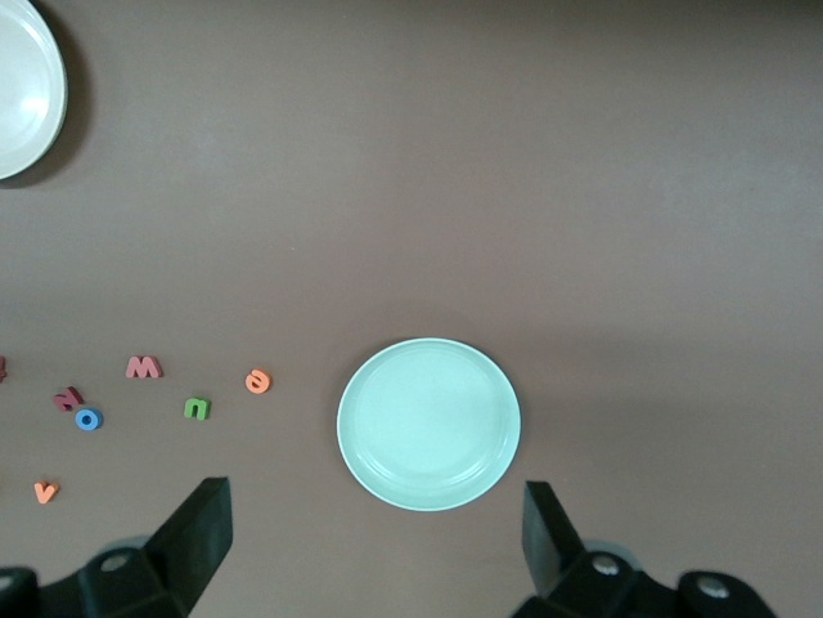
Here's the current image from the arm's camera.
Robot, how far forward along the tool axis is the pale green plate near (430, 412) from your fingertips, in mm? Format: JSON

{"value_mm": 383}

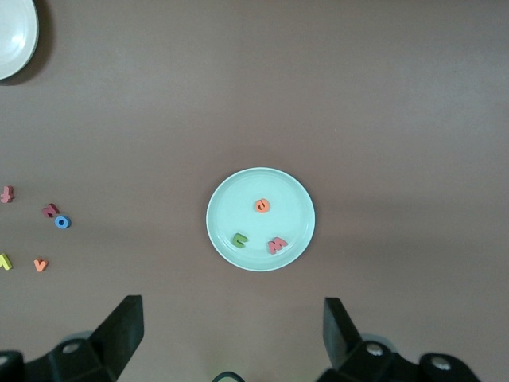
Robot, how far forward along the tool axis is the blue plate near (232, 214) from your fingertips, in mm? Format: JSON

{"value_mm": 417}

